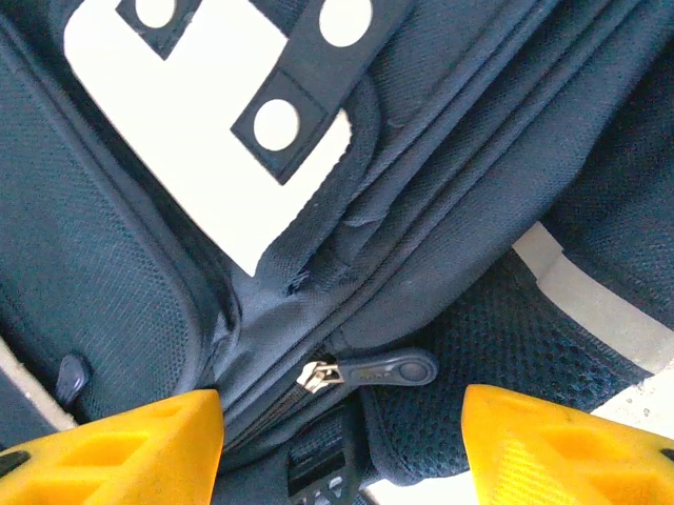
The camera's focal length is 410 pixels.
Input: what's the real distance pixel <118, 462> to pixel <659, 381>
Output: 7.1 inches
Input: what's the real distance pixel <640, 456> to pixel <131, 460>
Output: 3.1 inches
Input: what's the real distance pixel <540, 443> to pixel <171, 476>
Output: 2.4 inches
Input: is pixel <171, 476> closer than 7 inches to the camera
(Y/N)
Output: Y
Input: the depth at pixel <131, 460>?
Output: 2.5 inches
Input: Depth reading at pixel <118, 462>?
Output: 2.9 inches
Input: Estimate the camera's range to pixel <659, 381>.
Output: 6.0 inches
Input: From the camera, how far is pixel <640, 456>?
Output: 2.4 inches
